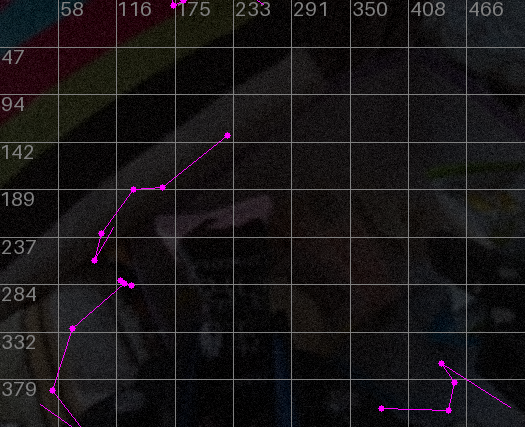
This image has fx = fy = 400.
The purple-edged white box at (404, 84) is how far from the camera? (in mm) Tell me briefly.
Its depth is about 357 mm.
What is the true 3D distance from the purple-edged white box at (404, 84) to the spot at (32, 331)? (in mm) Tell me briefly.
My estimate is 360 mm.
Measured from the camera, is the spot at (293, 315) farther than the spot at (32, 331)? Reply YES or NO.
YES
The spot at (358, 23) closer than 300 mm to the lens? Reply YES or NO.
NO
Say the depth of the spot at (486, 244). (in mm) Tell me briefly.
About 138 mm.
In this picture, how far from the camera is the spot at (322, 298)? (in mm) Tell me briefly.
I'd say 264 mm.
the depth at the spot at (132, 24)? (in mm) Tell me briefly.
The depth is 259 mm.
